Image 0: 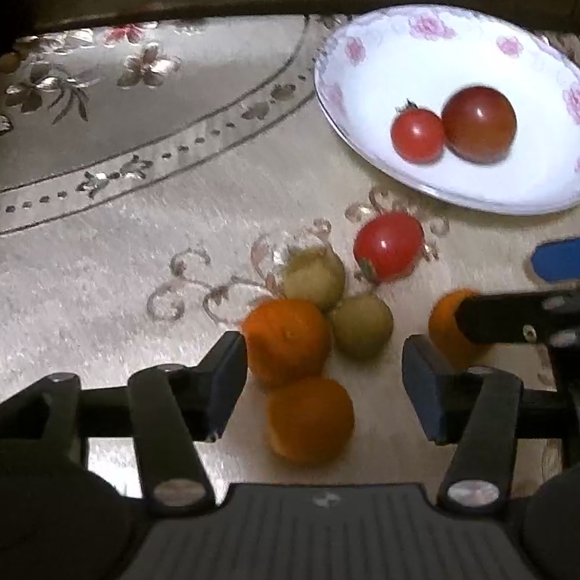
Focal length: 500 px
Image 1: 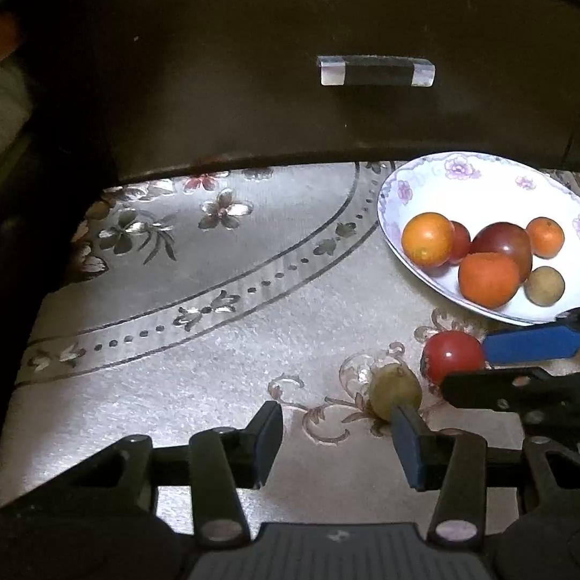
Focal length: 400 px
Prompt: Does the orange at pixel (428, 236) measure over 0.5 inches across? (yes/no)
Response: yes

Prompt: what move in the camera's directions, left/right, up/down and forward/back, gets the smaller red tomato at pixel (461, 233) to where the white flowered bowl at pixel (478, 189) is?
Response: right: 1.6 inches; up: 2.1 inches; forward: 2.7 inches

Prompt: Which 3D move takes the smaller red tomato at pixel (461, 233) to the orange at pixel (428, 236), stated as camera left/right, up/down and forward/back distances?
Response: left: 1.0 inches; down: 0.3 inches; back: 0.8 inches

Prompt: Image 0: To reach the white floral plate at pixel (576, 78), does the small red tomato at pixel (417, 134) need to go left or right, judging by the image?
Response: right

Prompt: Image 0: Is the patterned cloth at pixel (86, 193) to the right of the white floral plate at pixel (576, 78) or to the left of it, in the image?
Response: left

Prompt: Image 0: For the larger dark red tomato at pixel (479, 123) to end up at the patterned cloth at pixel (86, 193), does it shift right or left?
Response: left

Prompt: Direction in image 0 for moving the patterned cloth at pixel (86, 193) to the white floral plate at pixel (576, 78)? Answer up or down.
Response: up

